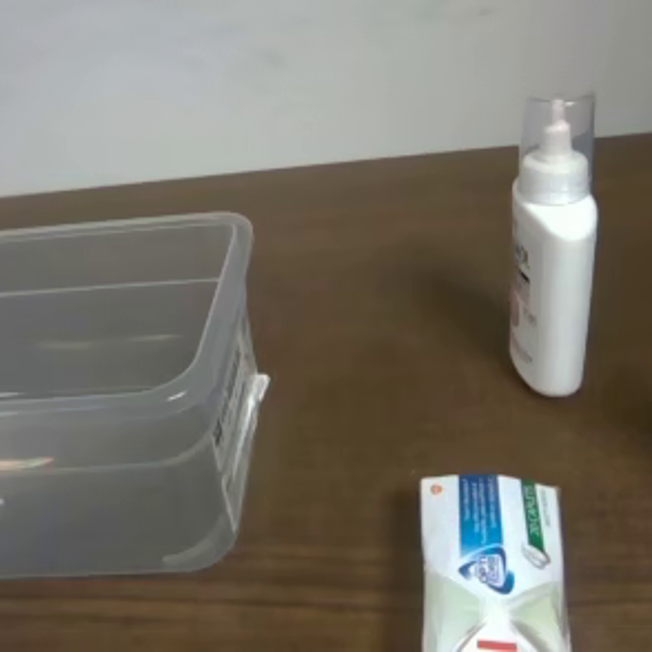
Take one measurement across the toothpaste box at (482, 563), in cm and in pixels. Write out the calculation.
Real size: about 4.5 cm
Edge pixels: (425, 565), (562, 562)
Size in the image = sqrt((562 - 425)^2 + (565 - 562)^2) = 137 px
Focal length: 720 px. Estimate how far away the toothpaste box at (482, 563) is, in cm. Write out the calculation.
Distance from the camera = focal length * real size / size in the image = 720 * 4.5 / 137 = 23.6 cm
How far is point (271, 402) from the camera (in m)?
0.37
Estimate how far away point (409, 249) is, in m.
0.48
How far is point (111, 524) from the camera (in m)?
0.27
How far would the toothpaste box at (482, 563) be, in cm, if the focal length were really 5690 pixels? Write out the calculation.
Distance from the camera = focal length * real size / size in the image = 5690 * 4.5 / 137 = 186.9 cm
